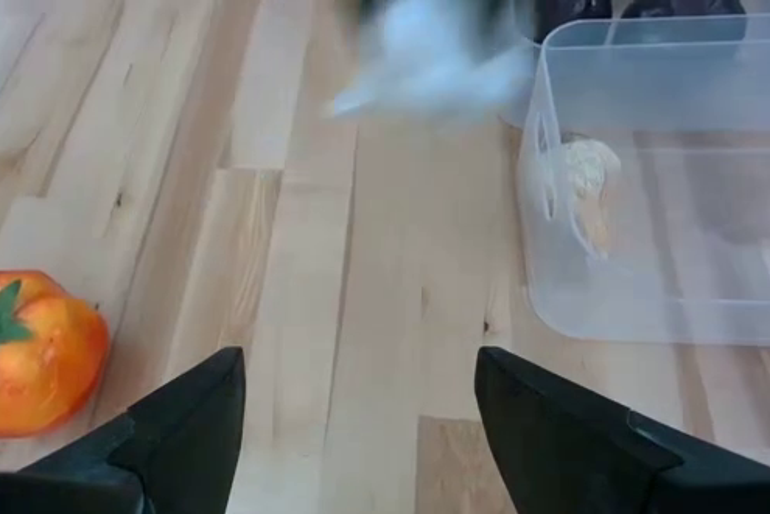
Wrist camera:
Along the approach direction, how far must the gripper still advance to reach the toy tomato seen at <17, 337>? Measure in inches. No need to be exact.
about 4 in
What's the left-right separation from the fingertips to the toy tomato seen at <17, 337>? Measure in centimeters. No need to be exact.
left 14 cm
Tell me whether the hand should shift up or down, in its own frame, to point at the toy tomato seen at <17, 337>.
down
